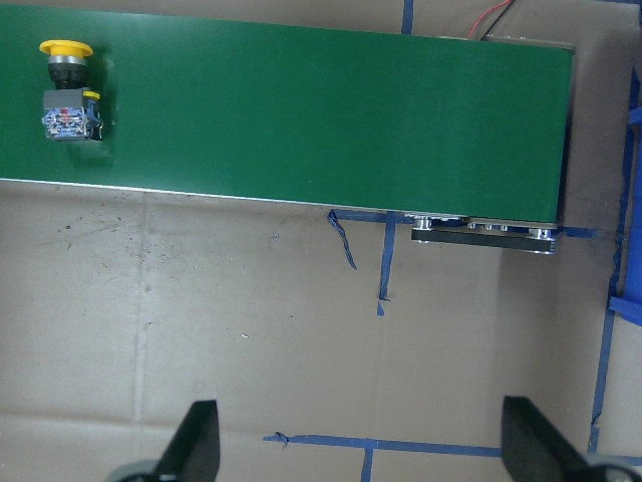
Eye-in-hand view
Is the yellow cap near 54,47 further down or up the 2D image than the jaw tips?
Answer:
up
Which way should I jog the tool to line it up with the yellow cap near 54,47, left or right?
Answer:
left
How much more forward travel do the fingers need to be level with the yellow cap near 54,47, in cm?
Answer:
24.3 centimeters
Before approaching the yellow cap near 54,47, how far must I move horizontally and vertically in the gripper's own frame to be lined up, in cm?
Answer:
left by 23.3 centimeters, up by 19.1 centimeters
